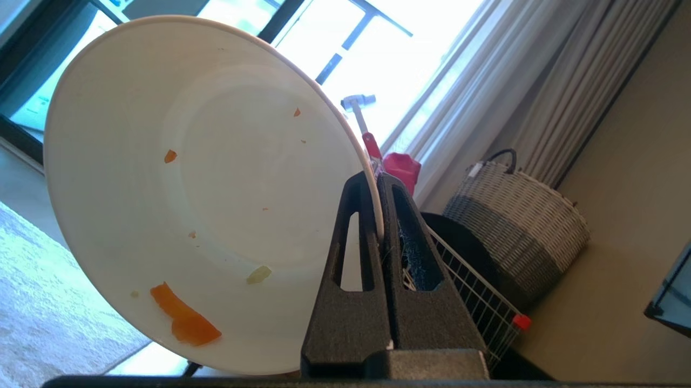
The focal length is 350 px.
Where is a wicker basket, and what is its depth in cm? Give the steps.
Position in the image: (526, 222)
Edge pixels: (466, 177), (563, 273)
Size in pixels = sqrt((563 - 466)**2 + (273 - 177)**2) = 136 px
True size ~ 37.0 cm
Depth = focal length * true size / size in pixels = 350 * 37.0 / 136 = 95.2 cm
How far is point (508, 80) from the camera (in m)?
1.286
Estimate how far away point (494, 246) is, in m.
0.930
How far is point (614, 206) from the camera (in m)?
0.994
